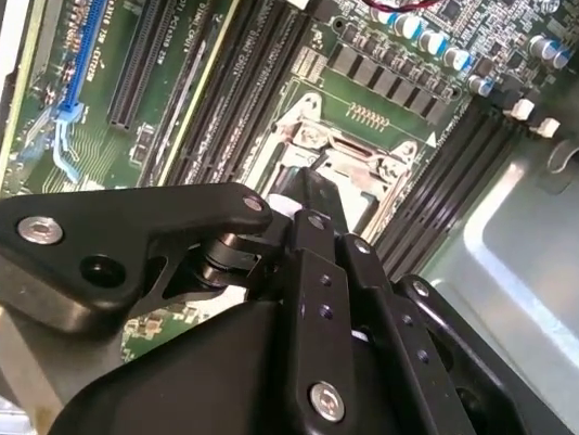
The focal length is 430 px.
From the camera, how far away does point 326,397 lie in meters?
0.063

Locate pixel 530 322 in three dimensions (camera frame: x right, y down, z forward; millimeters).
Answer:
(112, 49, 196)

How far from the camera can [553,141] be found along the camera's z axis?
0.209m

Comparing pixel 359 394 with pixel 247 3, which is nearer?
pixel 359 394

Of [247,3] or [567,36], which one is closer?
[247,3]

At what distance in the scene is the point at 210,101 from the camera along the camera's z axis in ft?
0.554

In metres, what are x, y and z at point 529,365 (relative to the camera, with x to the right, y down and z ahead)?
(0.108, 0.067, 0.191)

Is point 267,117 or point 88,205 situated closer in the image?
point 88,205

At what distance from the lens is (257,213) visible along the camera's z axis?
0.110 meters

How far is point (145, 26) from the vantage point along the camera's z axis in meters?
0.150

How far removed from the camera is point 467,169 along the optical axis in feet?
0.710

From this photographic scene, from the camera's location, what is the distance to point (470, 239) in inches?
9.40

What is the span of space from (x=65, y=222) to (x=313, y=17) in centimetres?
11.3

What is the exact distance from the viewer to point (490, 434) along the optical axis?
9.0 centimetres

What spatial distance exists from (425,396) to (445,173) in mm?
162

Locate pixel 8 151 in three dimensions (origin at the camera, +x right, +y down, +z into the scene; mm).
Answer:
(-63, -15, 96)

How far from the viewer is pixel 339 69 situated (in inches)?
6.65

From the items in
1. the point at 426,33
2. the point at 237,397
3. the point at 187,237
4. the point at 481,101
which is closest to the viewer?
the point at 237,397

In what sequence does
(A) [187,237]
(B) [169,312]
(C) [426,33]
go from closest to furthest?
1. (A) [187,237]
2. (C) [426,33]
3. (B) [169,312]

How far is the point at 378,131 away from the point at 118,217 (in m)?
0.142

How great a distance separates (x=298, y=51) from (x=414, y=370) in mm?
129

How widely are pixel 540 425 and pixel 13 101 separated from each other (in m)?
0.128

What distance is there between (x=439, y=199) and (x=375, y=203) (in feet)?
0.128
